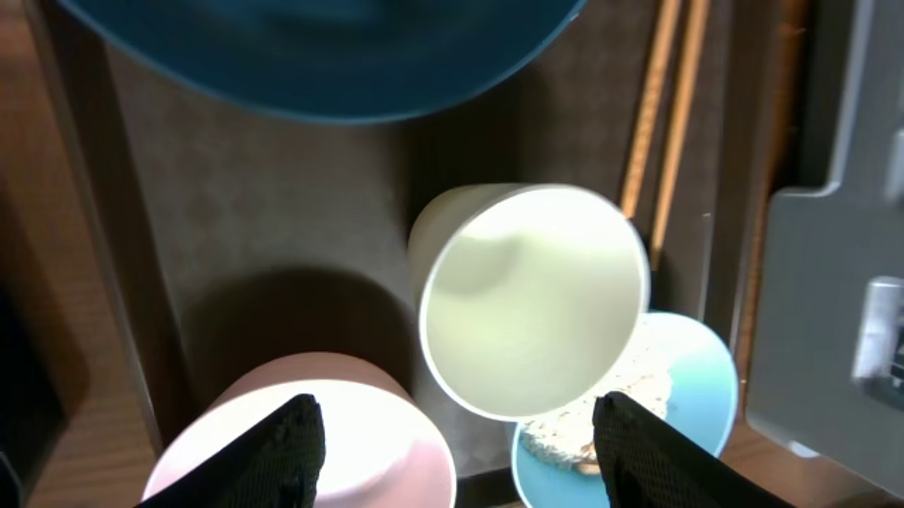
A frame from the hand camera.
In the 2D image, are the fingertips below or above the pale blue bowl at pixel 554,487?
above

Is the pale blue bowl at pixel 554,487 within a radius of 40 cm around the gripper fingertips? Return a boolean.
true

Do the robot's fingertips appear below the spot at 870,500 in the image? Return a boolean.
false

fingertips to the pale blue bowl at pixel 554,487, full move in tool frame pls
right by 5.2 cm; down by 14.1 cm; forward by 9.0 cm

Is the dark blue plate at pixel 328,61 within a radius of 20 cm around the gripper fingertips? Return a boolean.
true

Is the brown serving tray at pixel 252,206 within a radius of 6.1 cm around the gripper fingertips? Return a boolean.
false

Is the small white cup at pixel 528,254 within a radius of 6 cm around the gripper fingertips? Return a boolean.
false

